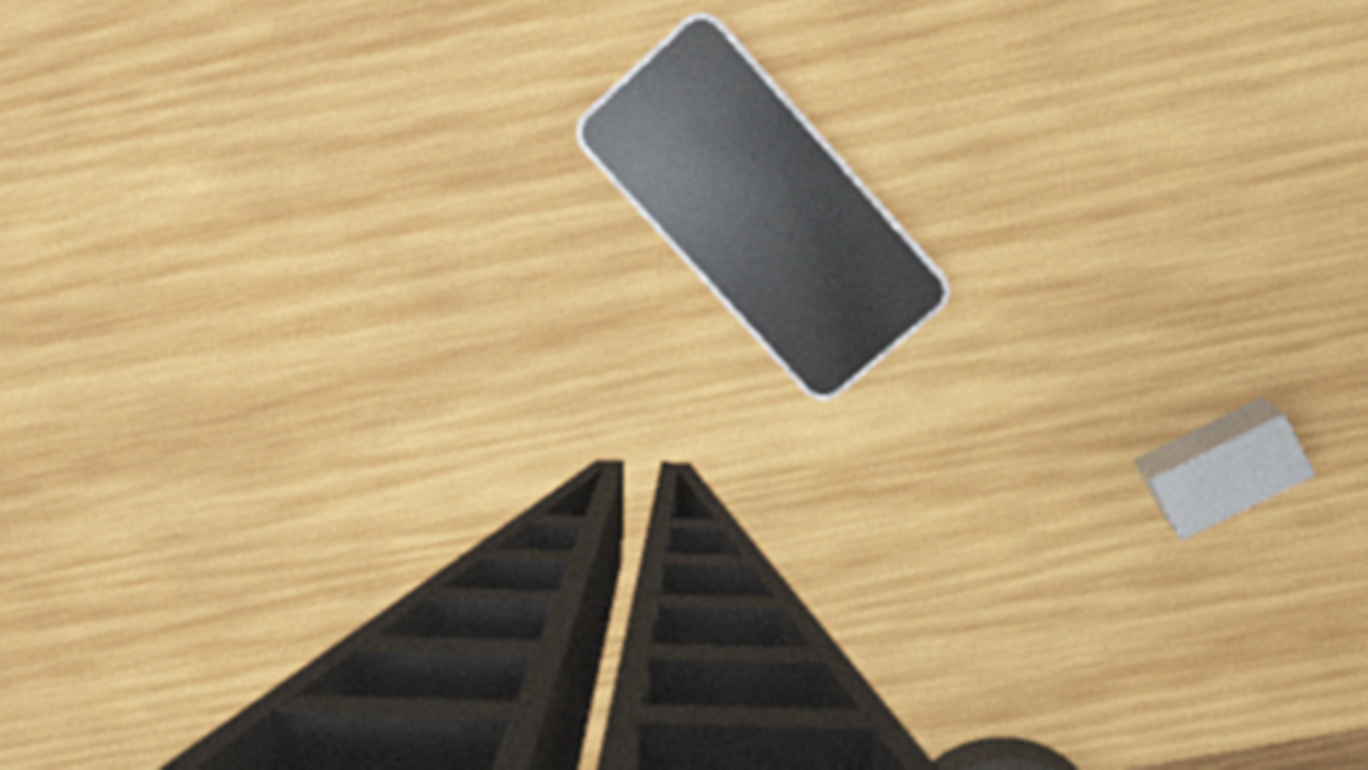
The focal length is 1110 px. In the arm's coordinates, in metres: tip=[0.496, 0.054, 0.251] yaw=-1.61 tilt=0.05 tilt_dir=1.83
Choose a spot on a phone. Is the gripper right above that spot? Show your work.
Phone: pixel (763, 208)
Spot straight below the gripper: (739, 217)
Offset right in the image ≈ 0.009 m
Offset up in the image ≈ 0.004 m
Image right, in the arm's axes = (cos(yaw), sin(yaw)) = (cos(-1.61), sin(-1.61)) = (-0.039, -0.999)
Image up, in the arm's axes = (-sin(yaw), cos(yaw)) = (0.999, -0.039)
Move = offset right × image right + offset up × image up = 0.009 × (-0.039, -0.999) + 0.004 × (0.999, -0.039) = (0.004, -0.009) m
Goal = tip + move = (0.496, 0.054) + (0.004, -0.009) = (0.500, 0.045) m
Distance to move = √(0.004² + (-0.009)²) = 0.010 m
Lined up (within 0.02 m)? 0.010 < 0.02, so yes
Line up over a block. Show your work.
Block: pixel (1223, 467)
Spot straight below the gripper: (739, 217)
Offset right in the image ≈ 0.198 m
Offset up in the image ≈ -0.089 m
Image right, in the arm's axes = (cos(yaw), sin(yaw)) = (cos(-1.61), sin(-1.61)) = (-0.039, -0.999)
Image up, in the arm's axes = (-sin(yaw), cos(yaw)) = (0.999, -0.039)
Move = offset right × image right + offset up × image up = 0.198 × (-0.039, -0.999) + (-0.089) × (0.999, -0.039) = (-0.097, -0.194) m
Goal = tip + move = (0.496, 0.054) + (-0.097, -0.194) = (0.399, -0.140) m
Distance to move = √((-0.097)² + (-0.194)²) = 0.217 m
Already lined up (within 0.02 m)? 0.217 ≥ 0.02, so no
